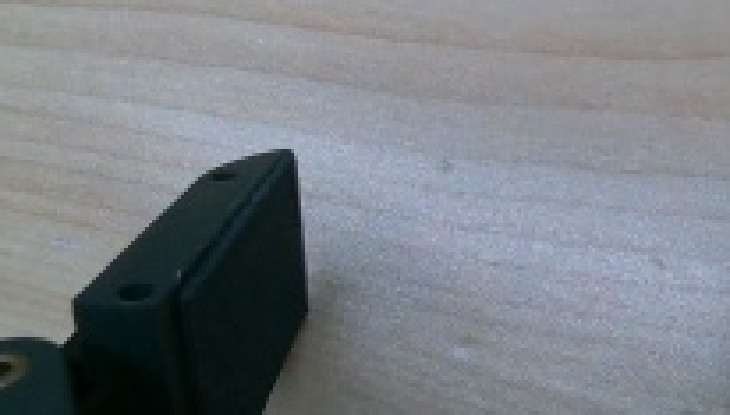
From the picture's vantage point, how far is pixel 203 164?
119mm

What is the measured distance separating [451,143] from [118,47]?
2.24 inches

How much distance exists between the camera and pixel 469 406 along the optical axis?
0.097 m

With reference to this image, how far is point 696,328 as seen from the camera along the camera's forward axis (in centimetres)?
9.7

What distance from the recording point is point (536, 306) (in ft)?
0.333

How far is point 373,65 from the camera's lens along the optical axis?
4.84 inches

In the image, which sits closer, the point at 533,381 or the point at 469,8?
the point at 533,381

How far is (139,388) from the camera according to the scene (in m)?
0.066

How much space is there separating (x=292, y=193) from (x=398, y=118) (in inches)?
1.29

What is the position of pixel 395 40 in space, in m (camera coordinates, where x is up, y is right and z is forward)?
(0.027, 0.005, 0.125)

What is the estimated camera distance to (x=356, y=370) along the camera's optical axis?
10.2cm

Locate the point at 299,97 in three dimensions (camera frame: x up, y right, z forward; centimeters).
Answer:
(1.7, -1.0, 12.2)

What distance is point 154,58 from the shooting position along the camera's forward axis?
0.129 m

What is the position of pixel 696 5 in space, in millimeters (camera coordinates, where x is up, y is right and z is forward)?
(34, 55, 119)

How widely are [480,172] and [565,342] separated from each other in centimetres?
2.8

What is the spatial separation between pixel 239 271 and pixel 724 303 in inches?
2.51

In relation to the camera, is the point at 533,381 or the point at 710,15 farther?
the point at 710,15

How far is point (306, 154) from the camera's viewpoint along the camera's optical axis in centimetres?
11.8

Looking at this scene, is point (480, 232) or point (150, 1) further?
point (150, 1)

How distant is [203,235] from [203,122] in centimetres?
5.3
